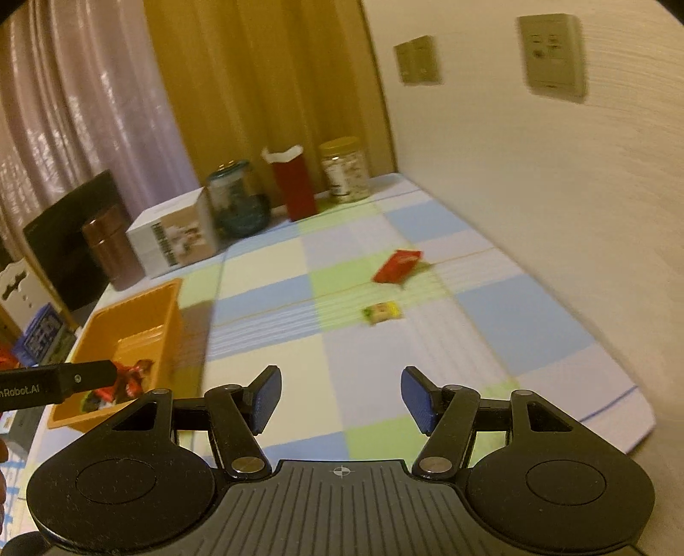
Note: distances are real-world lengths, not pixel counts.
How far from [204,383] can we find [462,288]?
36.0 centimetres

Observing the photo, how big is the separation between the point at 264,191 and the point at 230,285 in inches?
10.19

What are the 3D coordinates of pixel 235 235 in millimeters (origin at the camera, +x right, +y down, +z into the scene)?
(-238, -138, 700)

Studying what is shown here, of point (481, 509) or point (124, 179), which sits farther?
point (124, 179)

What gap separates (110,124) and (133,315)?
1413mm

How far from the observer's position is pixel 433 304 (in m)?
0.394

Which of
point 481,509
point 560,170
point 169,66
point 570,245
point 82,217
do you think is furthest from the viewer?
point 82,217

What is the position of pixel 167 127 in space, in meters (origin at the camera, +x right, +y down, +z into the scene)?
(-0.856, -0.835, 1.262)

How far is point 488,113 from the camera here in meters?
0.347

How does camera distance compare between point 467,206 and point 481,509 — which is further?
point 467,206

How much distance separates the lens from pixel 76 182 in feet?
3.968

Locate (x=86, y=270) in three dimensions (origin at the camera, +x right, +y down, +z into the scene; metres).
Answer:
(-0.843, -0.086, 0.818)

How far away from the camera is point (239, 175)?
0.629 metres

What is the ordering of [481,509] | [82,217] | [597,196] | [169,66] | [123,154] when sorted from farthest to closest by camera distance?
[123,154] > [82,217] > [169,66] > [597,196] > [481,509]

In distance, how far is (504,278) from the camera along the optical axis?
1.295 feet

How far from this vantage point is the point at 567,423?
0.064m

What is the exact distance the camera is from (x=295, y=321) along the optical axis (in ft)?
1.417

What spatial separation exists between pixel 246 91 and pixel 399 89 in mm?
352

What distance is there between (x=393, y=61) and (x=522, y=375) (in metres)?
0.647

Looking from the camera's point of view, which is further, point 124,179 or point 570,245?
point 124,179

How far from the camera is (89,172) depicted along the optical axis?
1.231 m

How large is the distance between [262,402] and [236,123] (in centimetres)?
74.3

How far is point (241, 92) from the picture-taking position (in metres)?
0.614
